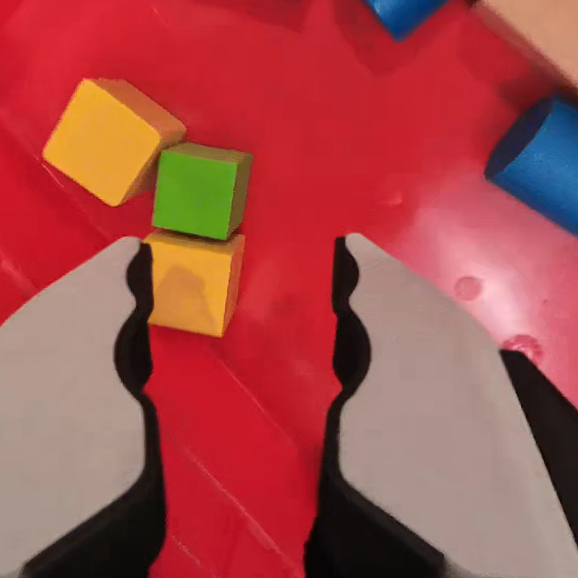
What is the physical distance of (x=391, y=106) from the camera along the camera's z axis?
19.2 cm

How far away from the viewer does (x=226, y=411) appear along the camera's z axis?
0.217 metres

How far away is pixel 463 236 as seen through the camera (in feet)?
0.667

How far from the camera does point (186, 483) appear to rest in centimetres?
18.0

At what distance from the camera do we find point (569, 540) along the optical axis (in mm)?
67

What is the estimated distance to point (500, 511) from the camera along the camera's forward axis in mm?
70

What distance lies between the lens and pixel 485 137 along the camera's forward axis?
19.2 cm
